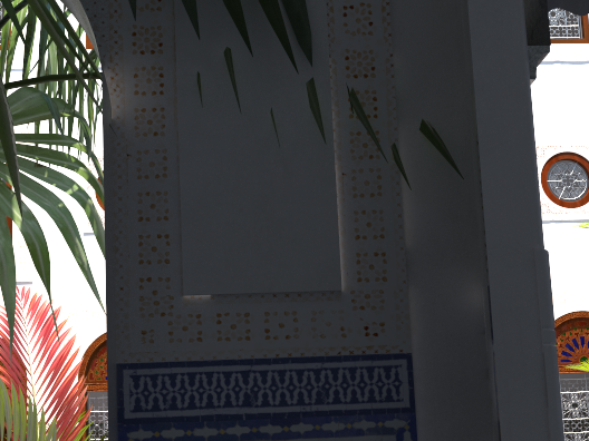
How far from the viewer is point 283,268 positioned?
1.58 metres

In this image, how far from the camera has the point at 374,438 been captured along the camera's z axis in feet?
5.02

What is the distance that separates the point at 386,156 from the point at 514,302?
424 mm

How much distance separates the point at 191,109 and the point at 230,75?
0.28ft

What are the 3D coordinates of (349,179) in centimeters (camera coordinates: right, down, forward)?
(9, -7, 163)

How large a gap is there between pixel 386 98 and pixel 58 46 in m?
0.54

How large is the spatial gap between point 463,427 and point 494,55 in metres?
0.59

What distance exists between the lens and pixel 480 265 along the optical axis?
163 centimetres

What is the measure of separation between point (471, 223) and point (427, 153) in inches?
5.5

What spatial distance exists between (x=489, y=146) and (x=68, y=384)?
13.8ft

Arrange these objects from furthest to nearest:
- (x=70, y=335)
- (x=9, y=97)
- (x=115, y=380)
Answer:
(x=70, y=335), (x=9, y=97), (x=115, y=380)

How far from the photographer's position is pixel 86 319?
241 inches

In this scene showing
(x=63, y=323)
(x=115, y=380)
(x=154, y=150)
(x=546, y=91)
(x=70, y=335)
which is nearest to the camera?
(x=115, y=380)

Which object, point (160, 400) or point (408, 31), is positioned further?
point (408, 31)

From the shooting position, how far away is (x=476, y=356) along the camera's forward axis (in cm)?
159

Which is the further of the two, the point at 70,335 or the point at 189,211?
the point at 70,335

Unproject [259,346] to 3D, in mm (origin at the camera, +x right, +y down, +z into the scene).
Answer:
(-56, 203, 1549)

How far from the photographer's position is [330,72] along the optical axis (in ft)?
5.49

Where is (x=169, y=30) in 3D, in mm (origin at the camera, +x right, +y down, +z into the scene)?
(-210, -314, 1667)

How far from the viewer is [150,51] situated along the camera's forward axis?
1.65m

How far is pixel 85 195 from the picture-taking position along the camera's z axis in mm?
2871

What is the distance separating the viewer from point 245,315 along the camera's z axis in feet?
5.12

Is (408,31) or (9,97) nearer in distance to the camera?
(408,31)
